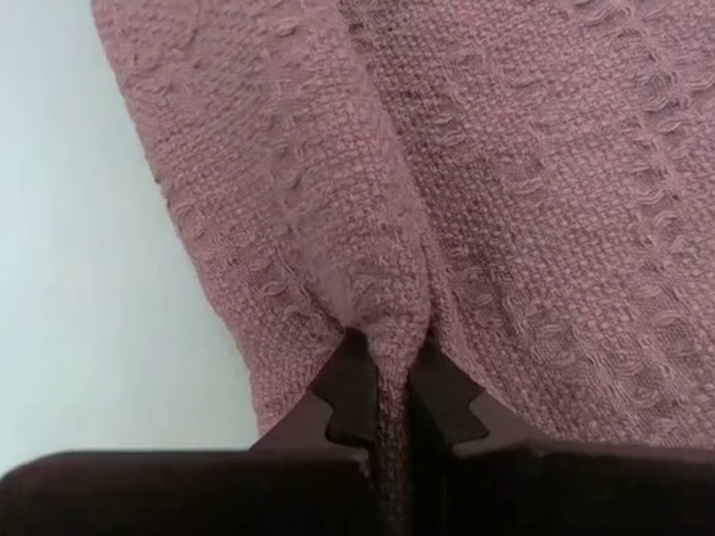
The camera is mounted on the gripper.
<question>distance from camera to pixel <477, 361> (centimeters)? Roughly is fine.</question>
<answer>Roughly 12 centimetres from the viewpoint.</answer>
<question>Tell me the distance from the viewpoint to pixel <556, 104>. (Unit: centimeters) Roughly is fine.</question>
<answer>That's 13 centimetres.</answer>
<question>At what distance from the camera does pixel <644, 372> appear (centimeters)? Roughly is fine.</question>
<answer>Roughly 12 centimetres.</answer>
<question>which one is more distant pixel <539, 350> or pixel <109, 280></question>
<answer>pixel <109, 280></answer>
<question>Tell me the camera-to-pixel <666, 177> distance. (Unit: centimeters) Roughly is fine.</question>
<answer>The camera is 13 centimetres from pixel <666, 177>.</answer>
